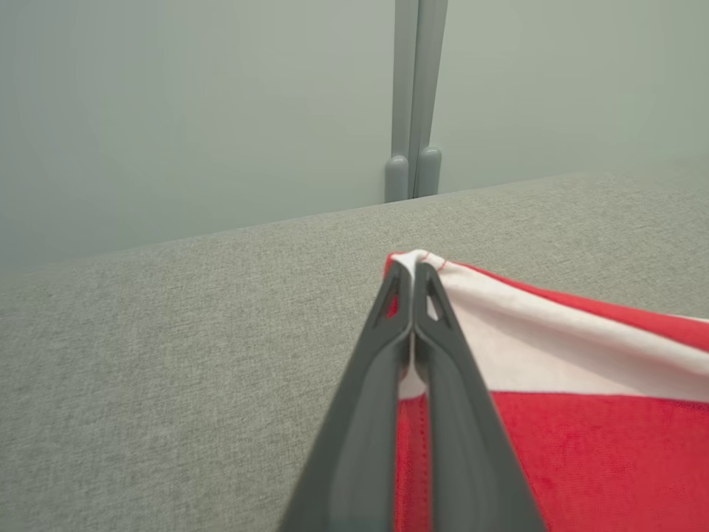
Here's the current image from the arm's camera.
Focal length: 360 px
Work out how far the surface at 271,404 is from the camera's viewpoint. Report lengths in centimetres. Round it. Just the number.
14
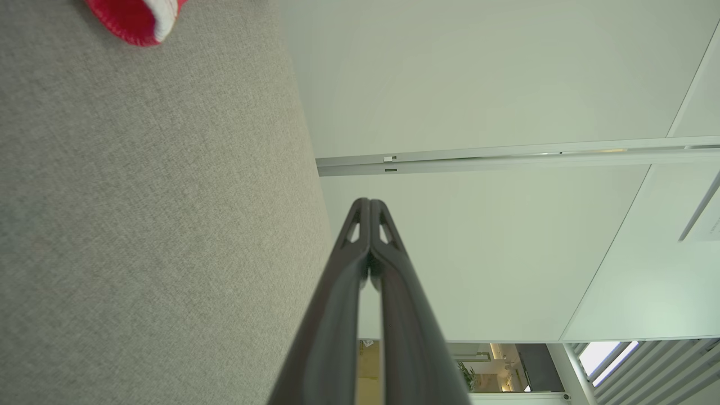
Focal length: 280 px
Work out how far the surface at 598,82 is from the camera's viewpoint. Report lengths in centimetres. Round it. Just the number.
56
